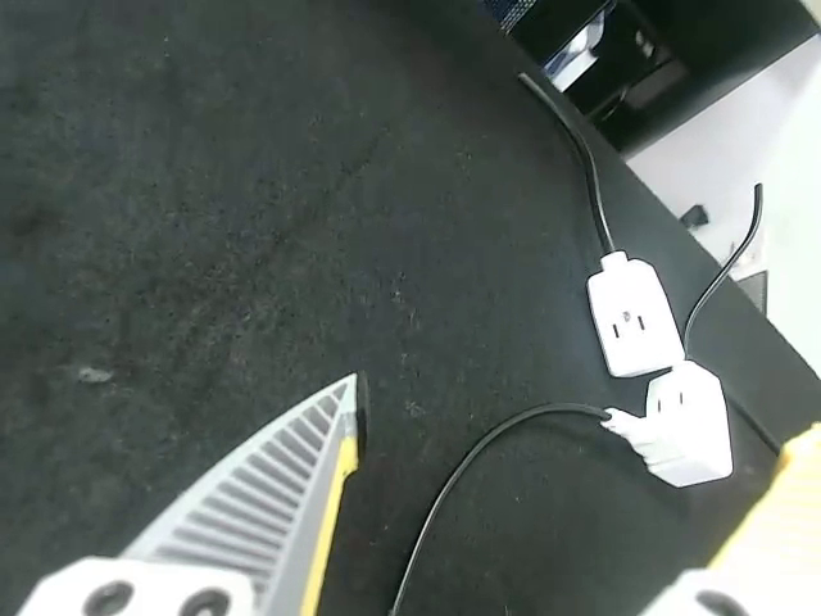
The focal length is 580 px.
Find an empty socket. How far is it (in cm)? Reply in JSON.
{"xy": [630, 321], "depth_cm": 26.4}
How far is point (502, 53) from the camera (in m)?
0.323
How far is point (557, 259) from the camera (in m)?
0.280
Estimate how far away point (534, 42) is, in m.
0.451
